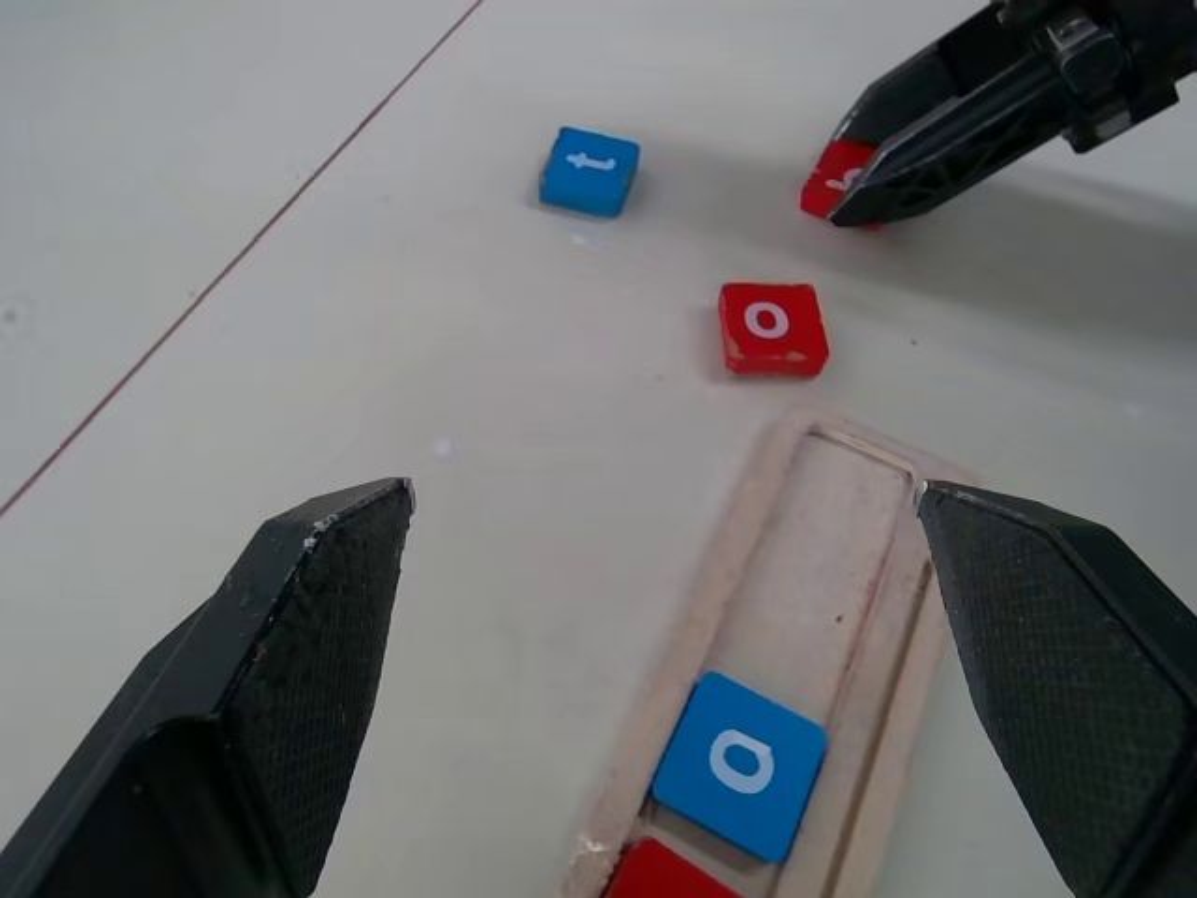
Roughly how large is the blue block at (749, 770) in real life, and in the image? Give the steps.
True size ≈ 3.1 cm
Edges: (676, 732), (807, 801)
Size in the image = √((807 - 676)² + (801 - 732)²) = 148 px
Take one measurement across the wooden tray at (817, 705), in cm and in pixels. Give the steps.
True size ≈ 6.1 cm
Edges: (668, 645), (912, 744)
Size in the image = √((912 - 668)² + (744 - 645)²) = 263 px
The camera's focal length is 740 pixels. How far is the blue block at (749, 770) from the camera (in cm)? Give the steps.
Distance from the camera = focal length · true size / size in the image = 740 · 3.1 / 148 = 15.5 cm
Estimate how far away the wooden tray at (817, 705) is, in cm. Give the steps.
Distance from the camera = focal length · true size / size in the image = 740 · 6.1 / 263 = 17.2 cm
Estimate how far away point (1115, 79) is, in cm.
20.4
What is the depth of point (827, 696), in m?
0.175
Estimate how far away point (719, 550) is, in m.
0.193
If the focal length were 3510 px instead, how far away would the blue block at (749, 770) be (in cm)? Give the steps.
Distance from the camera = focal length · true size / size in the image = 3510 · 3.1 / 148 = 73.5 cm
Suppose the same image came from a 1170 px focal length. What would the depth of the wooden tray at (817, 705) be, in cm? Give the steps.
Distance from the camera = focal length · true size / size in the image = 1170 · 6.1 / 263 = 27.1 cm
